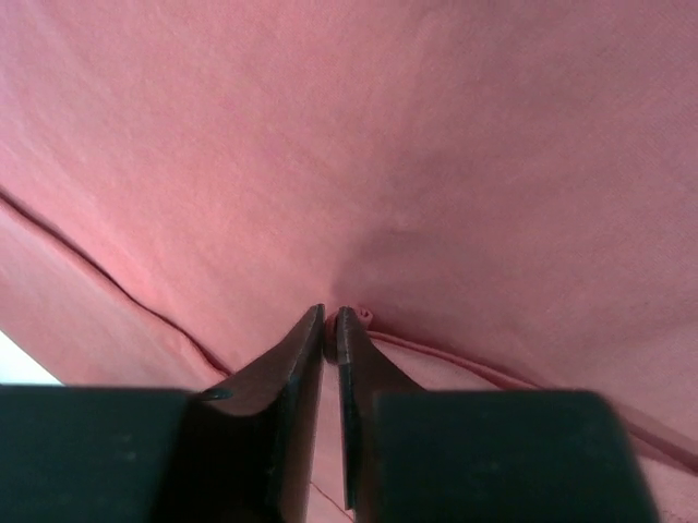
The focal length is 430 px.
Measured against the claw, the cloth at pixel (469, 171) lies right.
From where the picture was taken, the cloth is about 121mm away.
